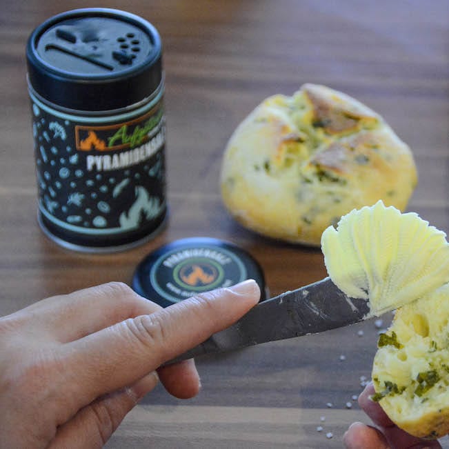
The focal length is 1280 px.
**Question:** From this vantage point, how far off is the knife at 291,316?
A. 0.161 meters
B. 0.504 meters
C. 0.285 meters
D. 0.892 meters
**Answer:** B. 0.504 meters

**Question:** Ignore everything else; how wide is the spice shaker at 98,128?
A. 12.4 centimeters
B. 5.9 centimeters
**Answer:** B. 5.9 centimeters

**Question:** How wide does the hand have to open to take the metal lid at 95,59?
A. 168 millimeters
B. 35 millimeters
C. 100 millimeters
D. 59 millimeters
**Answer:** D. 59 millimeters

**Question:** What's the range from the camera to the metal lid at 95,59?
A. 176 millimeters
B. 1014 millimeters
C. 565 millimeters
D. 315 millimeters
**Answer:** C. 565 millimeters

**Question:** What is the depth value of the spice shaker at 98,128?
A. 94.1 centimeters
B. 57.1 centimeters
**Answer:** B. 57.1 centimeters

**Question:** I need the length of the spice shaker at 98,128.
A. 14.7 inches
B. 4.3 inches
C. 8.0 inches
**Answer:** B. 4.3 inches

